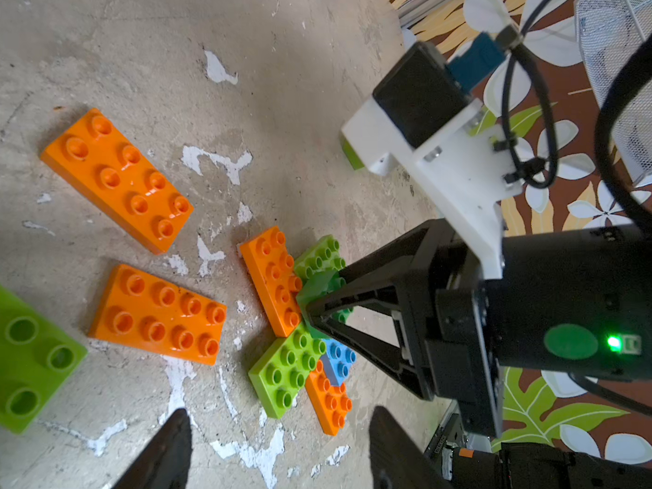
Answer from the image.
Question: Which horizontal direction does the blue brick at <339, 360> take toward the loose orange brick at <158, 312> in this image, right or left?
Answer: Left.

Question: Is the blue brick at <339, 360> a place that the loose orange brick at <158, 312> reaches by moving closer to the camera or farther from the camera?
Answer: Farther.

